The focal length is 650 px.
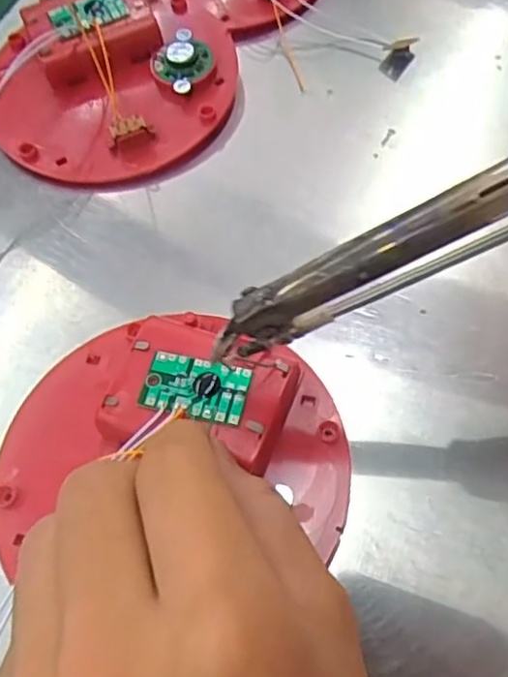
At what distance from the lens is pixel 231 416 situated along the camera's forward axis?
22.1cm

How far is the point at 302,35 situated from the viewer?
1.138 ft

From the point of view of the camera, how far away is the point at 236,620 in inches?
4.80

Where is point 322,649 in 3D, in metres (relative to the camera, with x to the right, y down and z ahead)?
(0.015, 0.069, 0.140)

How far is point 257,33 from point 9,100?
13.1cm

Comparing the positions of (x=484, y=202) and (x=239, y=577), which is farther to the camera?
(x=484, y=202)

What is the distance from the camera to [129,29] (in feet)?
1.054

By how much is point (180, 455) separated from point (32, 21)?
0.266 m

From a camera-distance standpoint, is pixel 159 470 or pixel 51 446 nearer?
pixel 159 470

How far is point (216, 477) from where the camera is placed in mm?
153

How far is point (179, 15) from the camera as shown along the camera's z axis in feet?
1.133

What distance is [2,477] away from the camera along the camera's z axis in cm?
23.4

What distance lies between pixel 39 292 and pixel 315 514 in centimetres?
15.2

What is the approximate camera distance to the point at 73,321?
27.0cm

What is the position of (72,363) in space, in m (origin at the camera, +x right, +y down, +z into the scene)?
(-0.071, 0.010, 0.257)

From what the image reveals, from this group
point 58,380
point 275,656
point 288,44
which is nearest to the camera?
point 275,656

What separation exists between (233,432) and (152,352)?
1.69 inches

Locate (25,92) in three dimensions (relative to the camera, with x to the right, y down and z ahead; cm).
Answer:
(-11.0, -11.8, 32.3)

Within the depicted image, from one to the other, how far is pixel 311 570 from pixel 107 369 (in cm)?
12.1

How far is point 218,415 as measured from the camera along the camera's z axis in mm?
222

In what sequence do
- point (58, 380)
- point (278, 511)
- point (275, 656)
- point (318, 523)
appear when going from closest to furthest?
1. point (275, 656)
2. point (278, 511)
3. point (318, 523)
4. point (58, 380)

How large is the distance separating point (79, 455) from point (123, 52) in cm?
20.0
